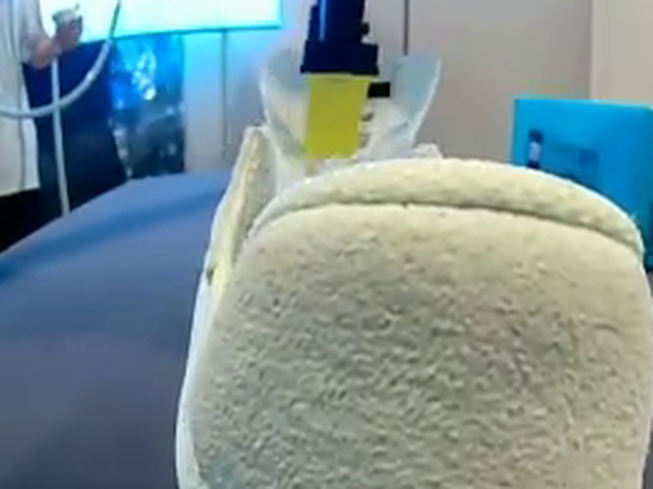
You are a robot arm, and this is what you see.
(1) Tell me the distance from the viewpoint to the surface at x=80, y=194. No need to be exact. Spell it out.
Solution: one hundred ninety-seven centimetres
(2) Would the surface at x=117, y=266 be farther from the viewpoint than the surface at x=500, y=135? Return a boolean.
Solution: false
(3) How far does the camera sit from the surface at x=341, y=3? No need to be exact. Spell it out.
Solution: twenty-two centimetres
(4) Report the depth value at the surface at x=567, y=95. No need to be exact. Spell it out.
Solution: one hundred seventy-one centimetres
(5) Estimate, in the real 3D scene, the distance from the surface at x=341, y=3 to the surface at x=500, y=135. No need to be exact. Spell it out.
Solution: one hundred seventy-four centimetres
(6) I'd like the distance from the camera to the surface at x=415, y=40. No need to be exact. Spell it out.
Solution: one hundred eighty-four centimetres
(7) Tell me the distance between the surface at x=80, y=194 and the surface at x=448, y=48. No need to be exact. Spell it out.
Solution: one hundred fifty-one centimetres
